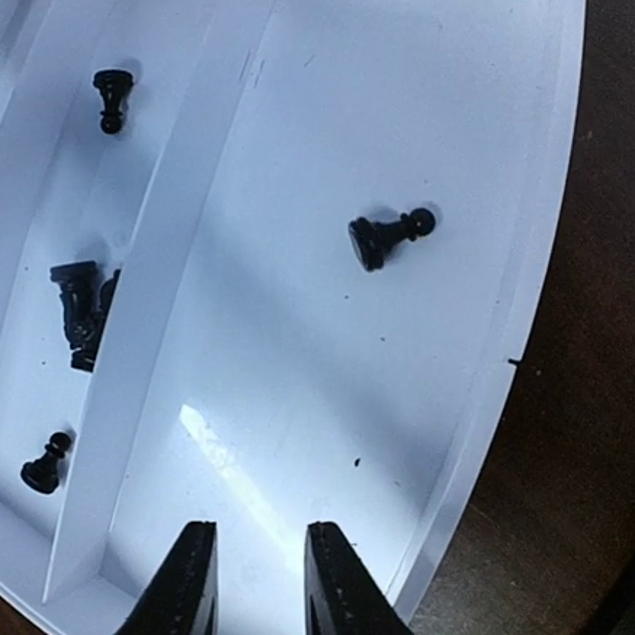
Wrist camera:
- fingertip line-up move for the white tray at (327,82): right: 1 in / up: 3 in
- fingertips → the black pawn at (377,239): 3 in
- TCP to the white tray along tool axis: 4 in
